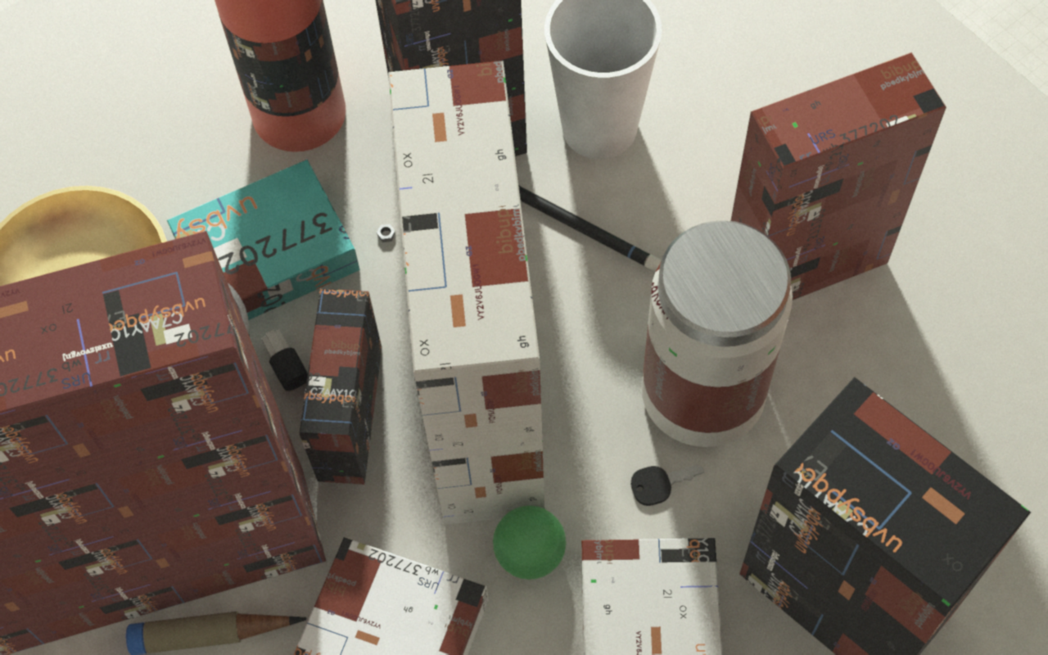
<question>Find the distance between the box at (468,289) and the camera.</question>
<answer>74.3 cm.</answer>
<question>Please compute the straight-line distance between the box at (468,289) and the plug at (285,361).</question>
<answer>23.2 cm.</answer>
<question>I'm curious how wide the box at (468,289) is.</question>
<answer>5.6 cm.</answer>
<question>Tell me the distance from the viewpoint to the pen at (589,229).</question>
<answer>98.5 cm.</answer>
